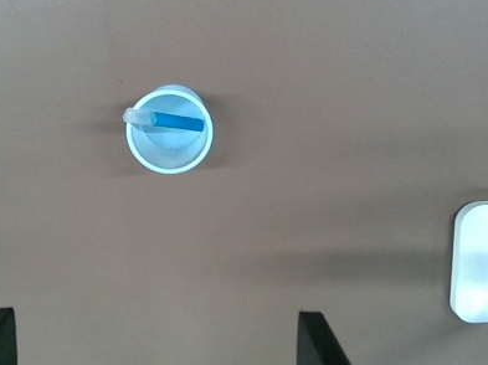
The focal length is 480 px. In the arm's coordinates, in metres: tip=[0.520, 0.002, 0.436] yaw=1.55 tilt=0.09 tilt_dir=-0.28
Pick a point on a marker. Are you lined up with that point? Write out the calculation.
Marker: pixel (171, 121)
Where the gripper would land: (188, 129)
Gap right in the picture ≈ -0.018 m
Gap up in the picture ≈ 0.013 m
Picture right, in the arm's axes = (cos(yaw), sin(yaw)) = (cos(1.55), sin(1.55)) = (0.021, 1.000)
Picture up, in the arm's axes = (-sin(yaw), cos(yaw)) = (-1.000, 0.021)
Move = gap right × picture right + gap up × picture up = -0.018 × (0.021, 1.000) + 0.013 × (-1.000, 0.021) = (-0.013, -0.018) m
Goal = tip + move = (0.520, 0.002) + (-0.013, -0.018) = (0.507, -0.016) m
Distance to move = √((-0.013)² + (-0.018)²) = 0.022 m
Lined up (within 0.02 m)? 0.022 ≥ 0.02, so no
